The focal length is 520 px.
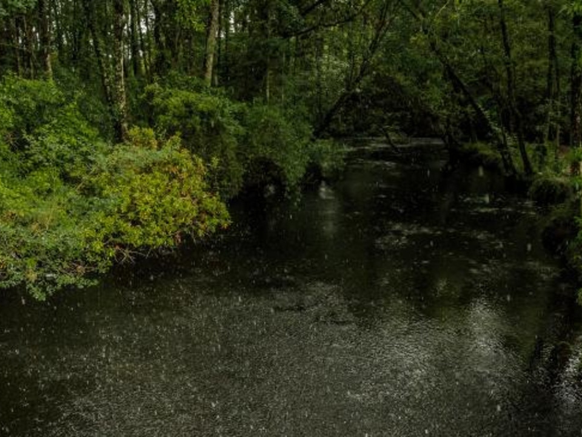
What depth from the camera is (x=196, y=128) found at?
22292mm

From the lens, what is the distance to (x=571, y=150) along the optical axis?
54.5ft

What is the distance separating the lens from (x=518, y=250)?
21301mm

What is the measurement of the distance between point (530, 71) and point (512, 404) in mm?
28669

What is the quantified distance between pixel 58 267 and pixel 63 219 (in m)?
1.52

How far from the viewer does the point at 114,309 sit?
15266 millimetres

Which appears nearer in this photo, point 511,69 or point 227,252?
point 227,252

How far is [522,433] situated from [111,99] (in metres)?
22.7

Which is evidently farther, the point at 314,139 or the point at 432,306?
the point at 314,139

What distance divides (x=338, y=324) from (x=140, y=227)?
821 centimetres

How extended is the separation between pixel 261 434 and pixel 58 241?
7961 mm

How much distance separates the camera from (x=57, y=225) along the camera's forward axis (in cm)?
1533

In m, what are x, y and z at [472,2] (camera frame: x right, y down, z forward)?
(8.86, -10.60, 26.05)

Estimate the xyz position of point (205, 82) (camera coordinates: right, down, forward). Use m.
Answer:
(-4.07, -6.49, 24.41)

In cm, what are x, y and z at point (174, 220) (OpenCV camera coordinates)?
(-449, 8, 1959)

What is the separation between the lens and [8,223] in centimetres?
1369

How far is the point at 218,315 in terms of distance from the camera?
15.1 m

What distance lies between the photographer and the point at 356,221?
25.7m

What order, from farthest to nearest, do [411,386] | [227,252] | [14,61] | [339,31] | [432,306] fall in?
[339,31]
[14,61]
[227,252]
[432,306]
[411,386]

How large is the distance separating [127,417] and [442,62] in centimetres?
2794

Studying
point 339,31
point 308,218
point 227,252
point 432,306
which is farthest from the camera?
point 339,31

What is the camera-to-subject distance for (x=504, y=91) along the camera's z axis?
36937 millimetres

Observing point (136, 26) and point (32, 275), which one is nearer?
point (32, 275)
